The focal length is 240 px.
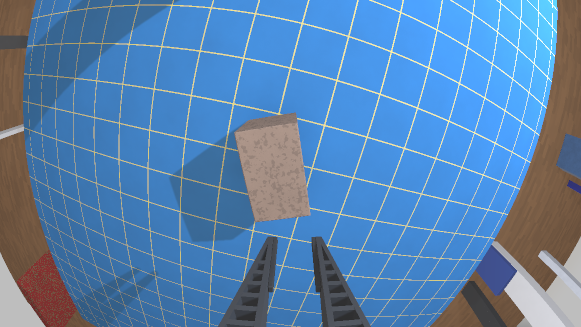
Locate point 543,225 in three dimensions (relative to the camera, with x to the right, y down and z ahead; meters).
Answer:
(2.500, 0.607, 1.391)

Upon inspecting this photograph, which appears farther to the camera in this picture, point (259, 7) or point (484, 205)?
point (484, 205)

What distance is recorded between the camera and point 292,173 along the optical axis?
204mm

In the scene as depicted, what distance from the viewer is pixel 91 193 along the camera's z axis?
29.4 centimetres

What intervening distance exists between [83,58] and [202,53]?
0.20 meters

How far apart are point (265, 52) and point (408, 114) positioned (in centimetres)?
17.6

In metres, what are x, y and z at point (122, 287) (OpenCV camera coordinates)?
(-0.342, 0.249, 0.363)

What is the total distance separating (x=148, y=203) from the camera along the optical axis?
0.972 feet

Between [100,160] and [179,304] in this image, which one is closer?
[100,160]

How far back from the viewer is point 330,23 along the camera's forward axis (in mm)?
225

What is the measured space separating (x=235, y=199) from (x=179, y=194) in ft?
0.25

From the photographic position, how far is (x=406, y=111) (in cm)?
25.5

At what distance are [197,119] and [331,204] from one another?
0.19m

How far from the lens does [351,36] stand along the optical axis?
23.0cm

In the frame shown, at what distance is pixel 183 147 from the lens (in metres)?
0.27

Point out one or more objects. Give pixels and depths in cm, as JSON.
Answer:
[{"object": "box", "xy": [273, 167], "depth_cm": 20.3}]

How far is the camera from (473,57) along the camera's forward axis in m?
0.23

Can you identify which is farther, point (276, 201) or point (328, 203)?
point (328, 203)
